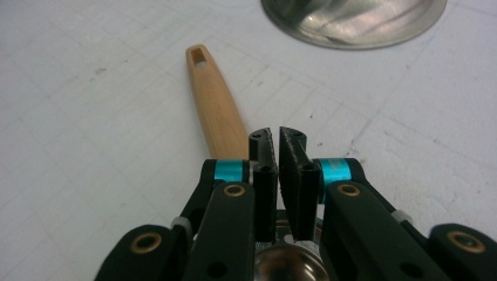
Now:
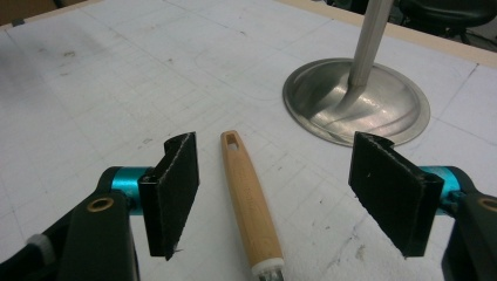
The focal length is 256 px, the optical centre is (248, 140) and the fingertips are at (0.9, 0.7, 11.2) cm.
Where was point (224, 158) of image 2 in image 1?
[190, 77]
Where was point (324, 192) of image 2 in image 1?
[314, 105]
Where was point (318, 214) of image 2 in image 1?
[308, 131]
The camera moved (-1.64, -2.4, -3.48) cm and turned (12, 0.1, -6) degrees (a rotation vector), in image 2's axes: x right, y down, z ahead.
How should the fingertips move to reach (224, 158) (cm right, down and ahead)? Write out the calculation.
In image 1: (190, 77)
Lens distortion: small
Corrected for the turn = (190, 77) rotated by (-12, -0.1, 6) degrees = (195, 126)
Parallax in y = 126 - 158 = -32 px
Pixels from centre = 126 - 140 = -14 px
Depth = (focal length * move down - pixels from centre * move ahead) / parallax = (256 * (-2.4) - (-14) * (-3.48)) / (-32) = (-614.4 - 48.72) / (-32) = -663.12 / (-32) = 20.7 cm
Right of the camera = (x - centre x) * depth / focal length = (224 - 248) * 20.7 / 256 = -1.9 cm
Down from the camera = (y - centre y) * depth / focal length = (158 - 140) * 20.7 / 256 = 1.5 cm
Offset = (right, down, depth) - fingertips = (-1.9, 1.5, 20.7) - (0.9, 0.7, 11.2) = (-2.8, 0.8, 9.5) cm
Is that point where the fingertips would close? no
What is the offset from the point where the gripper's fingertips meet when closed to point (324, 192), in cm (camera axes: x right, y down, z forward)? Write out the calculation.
In image 1: (314, 105)
Lens distortion: small
Corrected for the turn = (314, 105) rotated by (-12, -0.1, 6) degrees = (314, 166)
Parallax in y = 166 - 192 = -26 px
Pixels from centre = 166 - 140 = 26 px
Depth = (focal length * move down - pixels from centre * move ahead) / parallax = (256 * (-2.4) - 26 * (-3.48)) / (-26) = (-614.4 - (-90.48)) / (-26) = -523.92 / (-26) = 20.2 cm
Right of the camera = (x - centre x) * depth / focal length = (324 - 248) * 20.2 / 256 = 6.0 cm
Down from the camera = (y - centre y) * depth / focal length = (192 - 140) * 20.2 / 256 = 4.1 cm
Offset = (right, down, depth) - fingertips = (6.0, 4.1, 20.2) - (0.9, 0.7, 11.2) = (5.1, 3.4, 9.0) cm
Is that point where the fingertips would close? no
